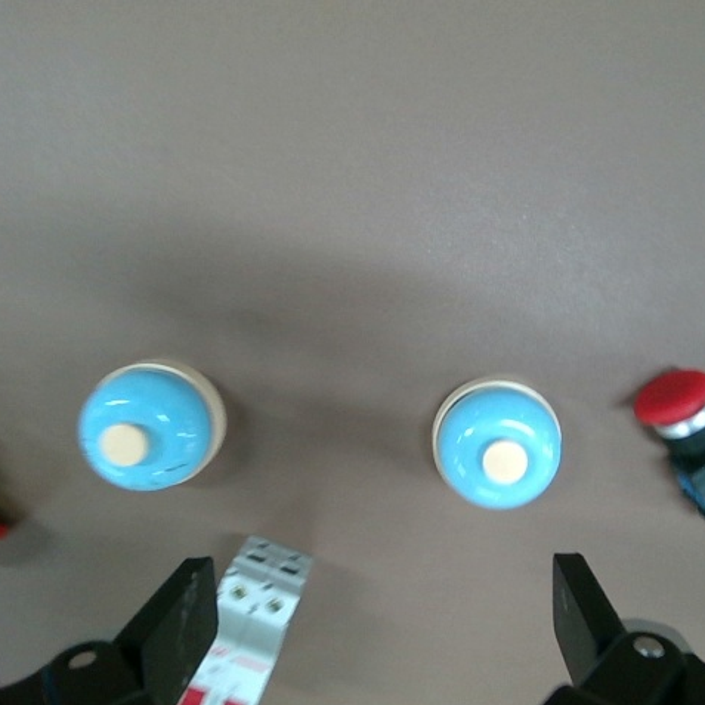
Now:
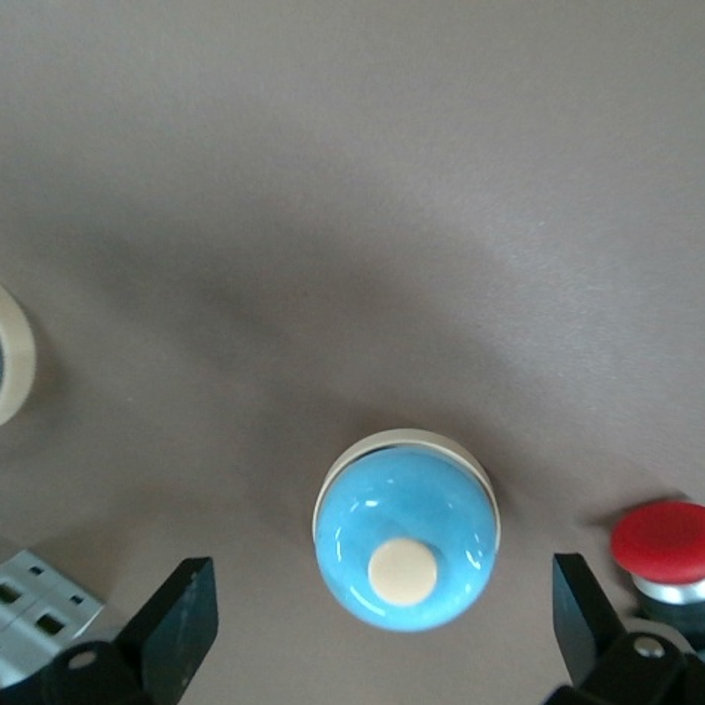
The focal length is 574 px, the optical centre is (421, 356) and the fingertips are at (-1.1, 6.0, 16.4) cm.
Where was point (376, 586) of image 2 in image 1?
[491, 476]
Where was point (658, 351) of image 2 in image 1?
[628, 276]
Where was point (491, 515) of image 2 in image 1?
[550, 417]
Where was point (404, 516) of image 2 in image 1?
[495, 430]
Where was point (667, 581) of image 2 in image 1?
[676, 421]
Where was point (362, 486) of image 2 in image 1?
[462, 422]
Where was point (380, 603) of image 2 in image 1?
[497, 487]
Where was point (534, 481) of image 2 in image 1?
[572, 388]
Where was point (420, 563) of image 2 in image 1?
[514, 453]
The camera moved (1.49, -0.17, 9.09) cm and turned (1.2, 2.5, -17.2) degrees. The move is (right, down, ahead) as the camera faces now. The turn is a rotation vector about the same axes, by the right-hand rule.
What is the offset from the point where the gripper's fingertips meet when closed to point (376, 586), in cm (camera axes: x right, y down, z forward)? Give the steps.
Match in image 1: (491, 476)
Lens distortion: small
Corrected for the turn = (491, 476) rotated by (-1.2, -2.5, 17.2) degrees = (426, 500)
Disparity in y = 500 - 586 = -86 px
Pixels from centre = 500 - 356 = 144 px
Depth = (focal length × move down - pixels from centre × move ahead) / disparity = (574 × (-0.17) - 144 × 9.09) / (-86) = (-97.58 - 1308.96) / (-86) = -1406.54 / (-86) = 16.4 cm
Right of the camera = (x - centre x) × depth / focal length = (376 - 421) × 16.4 / 574 = -1.3 cm
Down from the camera = (y - centre y) × depth / focal length = (586 - 356) × 16.4 / 574 = 6.6 cm
From the fingertips = (right, down, depth) - fingertips = (-1.3, 6.6, 16.4) - (-1.1, 6.0, 16.4) = (-0.2, 0.6, 0.0) cm
Is that point where the fingertips would close? yes
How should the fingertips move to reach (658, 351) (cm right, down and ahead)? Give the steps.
Match in image 1: (628, 276)
Lens distortion: small
Corrected for the turn = (628, 276) rotated by (-1.2, -2.5, 17.2) degrees = (612, 349)
Disparity in x = 612 - 658 = -46 px
Pixels from centre = 612 - 421 = 191 px
Depth = (focal length × move right - pixels from centre × move ahead) / disparity = (574 × 1.49 - 191 × 9.09) / (-46) = (855.26 - 1736.19) / (-46) = -880.93 / (-46) = 19.2 cm
Right of the camera = (x - centre x) × depth / focal length = (658 - 421) × 19.2 / 574 = 7.9 cm
Down from the camera = (y - centre y) × depth / focal length = (351 - 356) × 19.2 / 574 = -0.2 cm
From the fingertips = (right, down, depth) - fingertips = (7.9, -0.2, 19.2) - (-1.1, 6.0, 16.4) = (9.0, -6.2, 2.8) cm
Is that point where the fingertips would close? no
